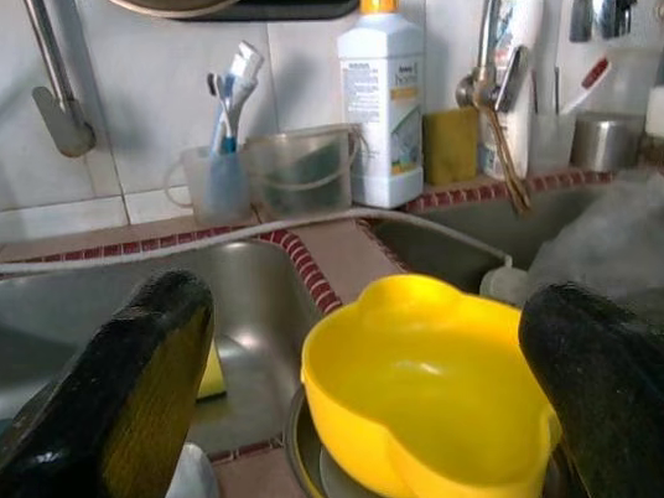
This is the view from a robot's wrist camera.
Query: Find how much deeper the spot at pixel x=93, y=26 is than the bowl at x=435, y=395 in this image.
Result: 27.4 centimeters
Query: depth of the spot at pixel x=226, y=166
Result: 53.9 centimeters
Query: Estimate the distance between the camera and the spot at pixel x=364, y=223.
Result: 54.4 centimeters
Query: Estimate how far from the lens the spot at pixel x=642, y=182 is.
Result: 58.5 centimeters
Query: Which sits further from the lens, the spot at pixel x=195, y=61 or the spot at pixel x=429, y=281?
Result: The spot at pixel x=195, y=61
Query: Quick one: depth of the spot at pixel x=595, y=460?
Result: 7.6 centimeters
